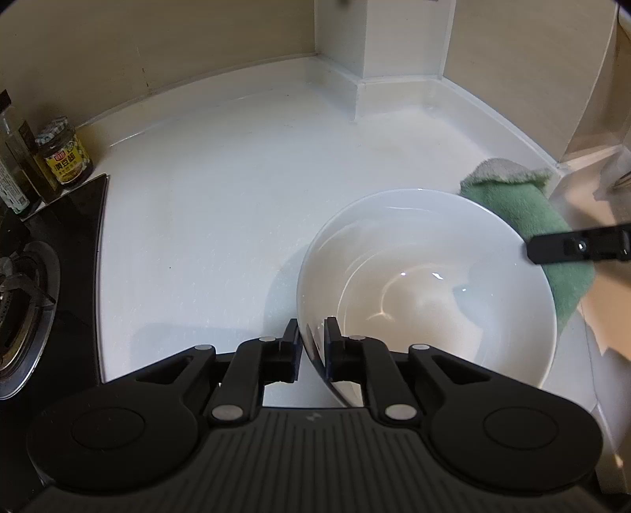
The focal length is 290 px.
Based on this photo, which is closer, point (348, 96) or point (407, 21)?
point (407, 21)

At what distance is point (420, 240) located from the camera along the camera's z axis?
0.685 feet

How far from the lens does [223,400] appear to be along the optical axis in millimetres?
64

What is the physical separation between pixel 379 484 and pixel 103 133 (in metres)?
0.541

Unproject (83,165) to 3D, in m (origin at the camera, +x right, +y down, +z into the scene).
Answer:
(-0.352, -0.143, 0.324)

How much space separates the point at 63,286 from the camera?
0.229 m

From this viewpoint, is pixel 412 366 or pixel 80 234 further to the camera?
pixel 80 234

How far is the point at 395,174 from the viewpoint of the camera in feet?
1.057

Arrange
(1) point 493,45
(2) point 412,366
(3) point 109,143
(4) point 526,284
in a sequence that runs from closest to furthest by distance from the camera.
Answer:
1. (2) point 412,366
2. (4) point 526,284
3. (1) point 493,45
4. (3) point 109,143

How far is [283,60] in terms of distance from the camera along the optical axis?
16.15 inches

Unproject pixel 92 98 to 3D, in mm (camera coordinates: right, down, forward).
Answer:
(-353, -255, 311)

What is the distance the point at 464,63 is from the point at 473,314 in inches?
14.69

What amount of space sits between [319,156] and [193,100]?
0.827ft

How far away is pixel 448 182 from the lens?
318 mm

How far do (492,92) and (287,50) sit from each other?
0.332m

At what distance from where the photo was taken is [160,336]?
8.40 inches

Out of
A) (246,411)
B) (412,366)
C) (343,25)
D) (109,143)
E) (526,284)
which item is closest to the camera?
(246,411)

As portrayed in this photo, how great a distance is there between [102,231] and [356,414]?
1.135 feet

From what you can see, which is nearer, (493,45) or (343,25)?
(493,45)

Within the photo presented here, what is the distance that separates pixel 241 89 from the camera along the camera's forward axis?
0.421 m

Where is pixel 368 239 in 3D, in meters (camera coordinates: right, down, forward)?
(0.036, -0.015, 0.204)

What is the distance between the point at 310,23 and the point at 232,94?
0.183 metres

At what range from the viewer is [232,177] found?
0.318 m
